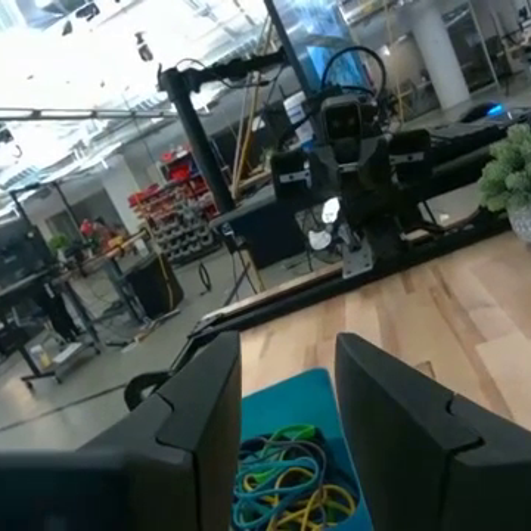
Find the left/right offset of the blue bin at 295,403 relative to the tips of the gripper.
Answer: About 27 millimeters right, I think.
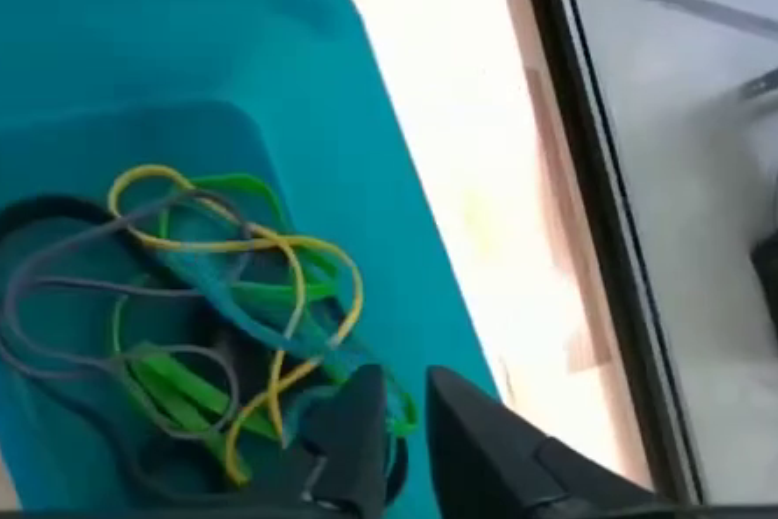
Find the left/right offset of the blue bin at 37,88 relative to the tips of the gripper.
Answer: About 106 millimeters left, I think.
